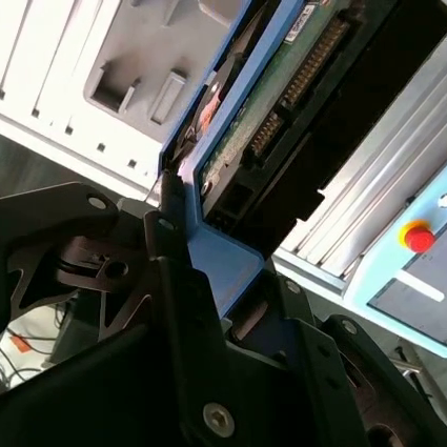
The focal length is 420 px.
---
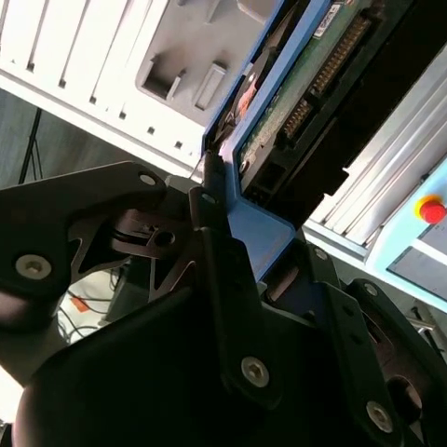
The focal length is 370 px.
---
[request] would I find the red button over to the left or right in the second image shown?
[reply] right
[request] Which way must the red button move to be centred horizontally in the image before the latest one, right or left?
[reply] left
